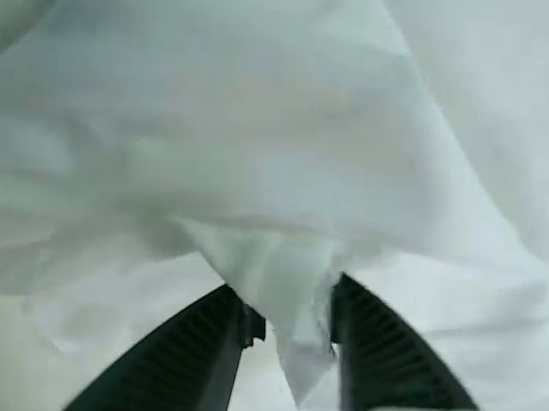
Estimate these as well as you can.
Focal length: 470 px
How far away does point (168, 110) sit from the point where this was shot, in m?
0.14 m.
Q: distance between point (30, 17) and point (423, 253), in m?
0.14 m.
Compute the depth of point (364, 126) in camera coordinates. I need it in m.
0.14 m.
Tell me which of point (423, 253) and point (328, 80) sits nearer to the lens.
Point (328, 80).
Distance between point (263, 135) and point (364, 126) please
I need it in m.
0.03 m.
Depth estimate for point (409, 34), please. I need it in m.
0.12 m.
What's the range from the camera to point (263, 135), in m?
0.14 m.
Is point (30, 17) out past 0.3 m from the camera?
Nope.
